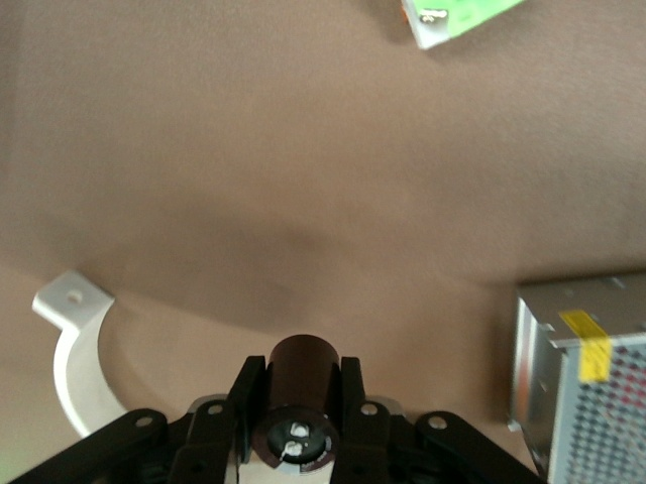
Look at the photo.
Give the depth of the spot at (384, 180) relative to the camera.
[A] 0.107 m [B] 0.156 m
B
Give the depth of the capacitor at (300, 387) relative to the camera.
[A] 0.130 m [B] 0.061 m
A
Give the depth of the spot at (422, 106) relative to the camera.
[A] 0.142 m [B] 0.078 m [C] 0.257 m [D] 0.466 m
A
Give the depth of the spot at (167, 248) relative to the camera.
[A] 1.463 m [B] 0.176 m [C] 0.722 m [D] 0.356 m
B
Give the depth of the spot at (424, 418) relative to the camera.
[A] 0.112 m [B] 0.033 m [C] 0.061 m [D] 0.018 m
A
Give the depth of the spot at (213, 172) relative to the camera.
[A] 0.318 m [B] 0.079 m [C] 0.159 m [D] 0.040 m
C
